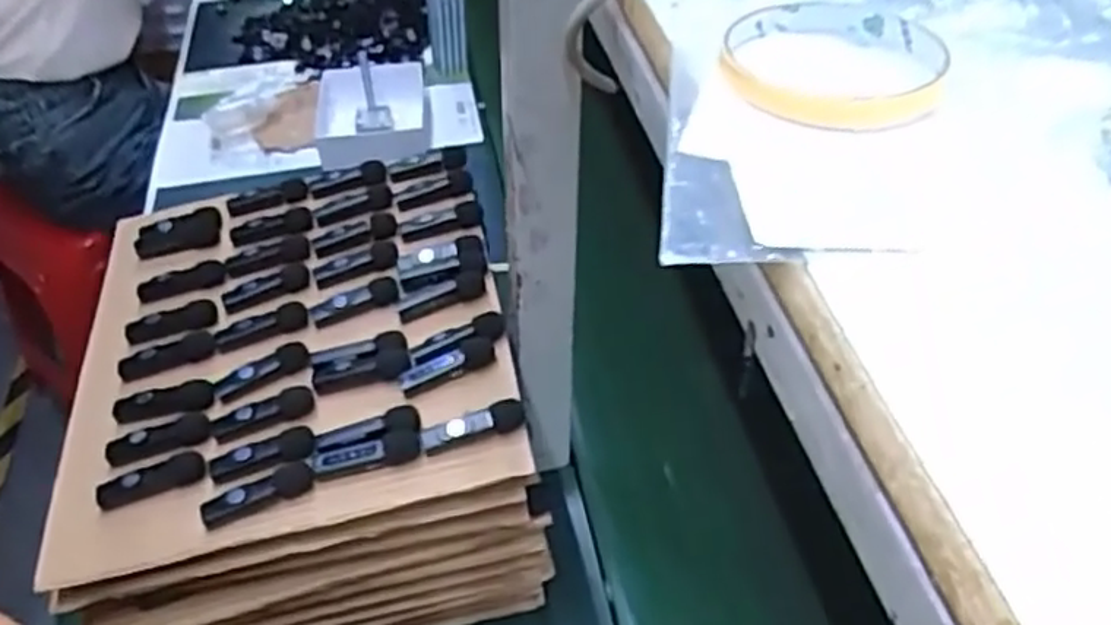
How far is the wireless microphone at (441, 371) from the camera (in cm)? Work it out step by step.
Edge pixels: (399, 385), (494, 346)
Physical size across the view ≈ 6.8 cm
Size in the image = √((494 - 399)² + (385 - 346)²) = 103 px
Focal length ≈ 900 px
Depth = focal length · physical size / size in the image = 900 · 6.8 / 103 = 59.4 cm
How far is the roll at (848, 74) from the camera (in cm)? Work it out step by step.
Edge pixels: (719, 55), (944, 77)
Physical size across the view ≈ 8.4 cm
Size in the image = √((944 - 719)² + (77 - 55)²) = 226 px
Depth = focal length · physical size / size in the image = 900 · 8.4 / 226 = 33.5 cm
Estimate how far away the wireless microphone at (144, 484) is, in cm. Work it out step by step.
Edge pixels: (96, 497), (205, 462)
Physical size across the view ≈ 7.1 cm
Size in the image = √((205 - 96)² + (497 - 462)²) = 114 px
Depth = focal length · physical size / size in the image = 900 · 7.1 / 114 = 56.1 cm
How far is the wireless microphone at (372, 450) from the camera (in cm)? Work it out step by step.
Edge pixels: (309, 465), (420, 443)
Physical size across the view ≈ 7.0 cm
Size in the image = √((420 - 309)² + (465 - 443)²) = 113 px
Depth = focal length · physical size / size in the image = 900 · 7.0 / 113 = 55.8 cm
